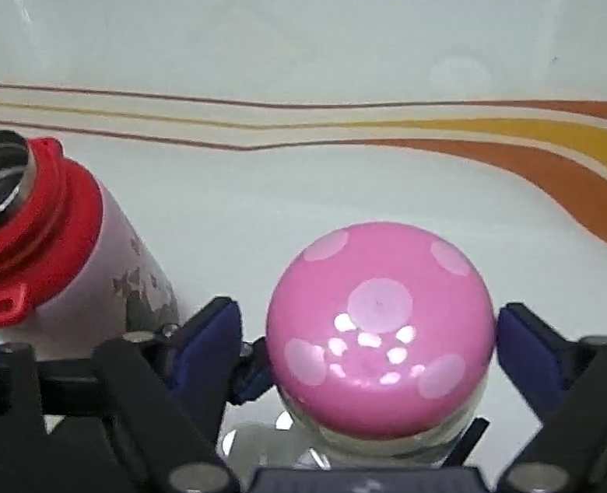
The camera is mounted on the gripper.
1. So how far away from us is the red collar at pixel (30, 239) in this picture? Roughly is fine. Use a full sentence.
Looking through the camera, the red collar at pixel (30, 239) is about 7 in away.
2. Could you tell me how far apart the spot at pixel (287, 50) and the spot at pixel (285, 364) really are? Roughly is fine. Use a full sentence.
The estimated distance from the spot at pixel (285, 364) to the spot at pixel (287, 50) is 13 in.
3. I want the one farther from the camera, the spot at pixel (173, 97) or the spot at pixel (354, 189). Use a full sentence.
Looking at the spot at pixel (173, 97) and the spot at pixel (354, 189), the one further back is the spot at pixel (173, 97).
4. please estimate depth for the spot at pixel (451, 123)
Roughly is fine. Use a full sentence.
Seen from the camera, the spot at pixel (451, 123) lies at a depth of 14 in.
